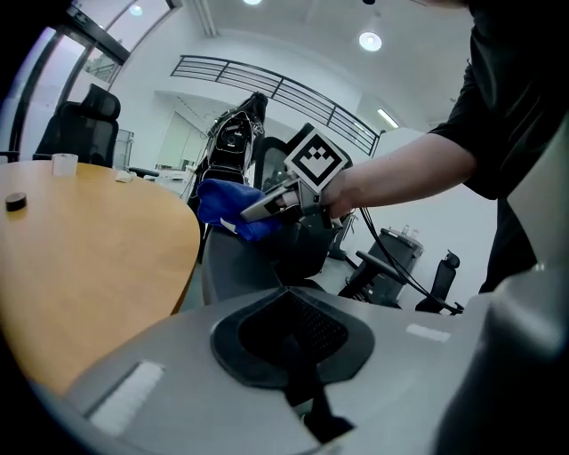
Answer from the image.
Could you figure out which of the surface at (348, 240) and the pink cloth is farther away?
No pink cloth in view, so I can't say.
